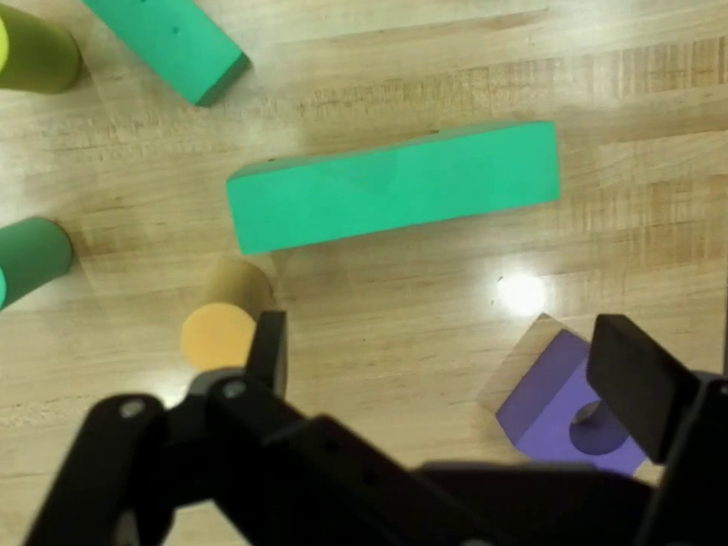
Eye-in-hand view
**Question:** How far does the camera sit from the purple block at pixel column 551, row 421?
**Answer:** About 33.5 centimetres.

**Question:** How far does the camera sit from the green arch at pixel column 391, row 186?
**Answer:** About 25.4 centimetres.

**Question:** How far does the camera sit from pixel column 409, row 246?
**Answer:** About 33.9 centimetres.

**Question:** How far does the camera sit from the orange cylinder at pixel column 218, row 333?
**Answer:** About 26.0 centimetres.

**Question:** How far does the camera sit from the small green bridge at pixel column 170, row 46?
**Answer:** About 26.7 centimetres.

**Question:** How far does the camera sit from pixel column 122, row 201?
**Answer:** About 31.9 centimetres.

